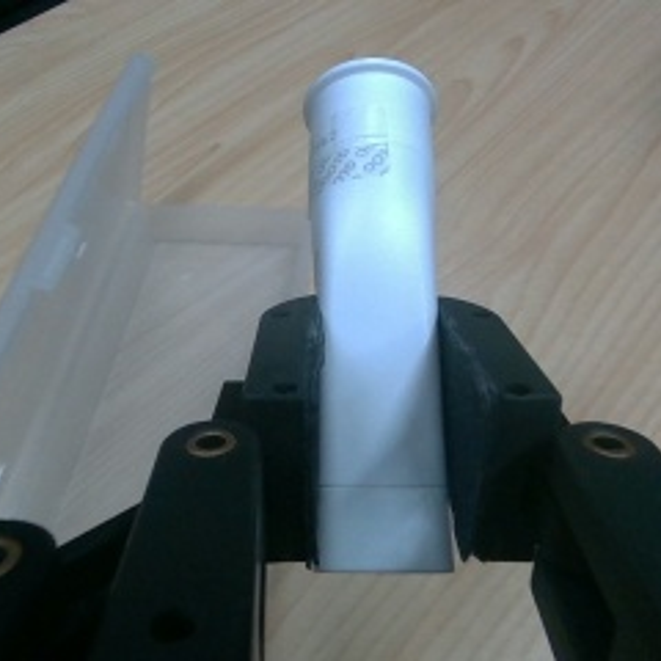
teleop here, will the white squeeze tube fit between the pads at 3cm open?
Answer:
yes
how long is the white squeeze tube
Round it. Reply in plain English.
Answer:
A ruler laid along the white squeeze tube would read about 9cm.
